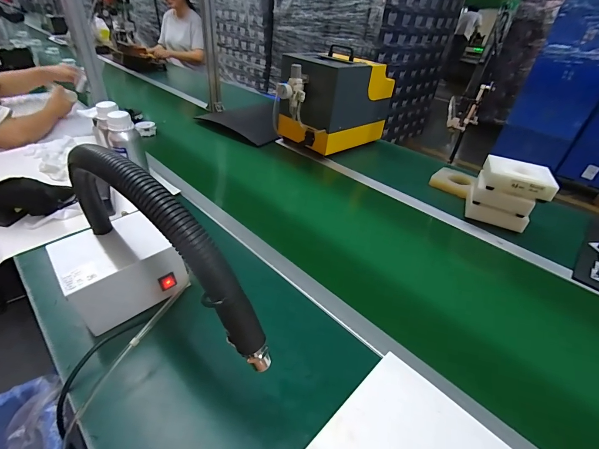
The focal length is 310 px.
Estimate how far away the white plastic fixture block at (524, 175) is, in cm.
73.8
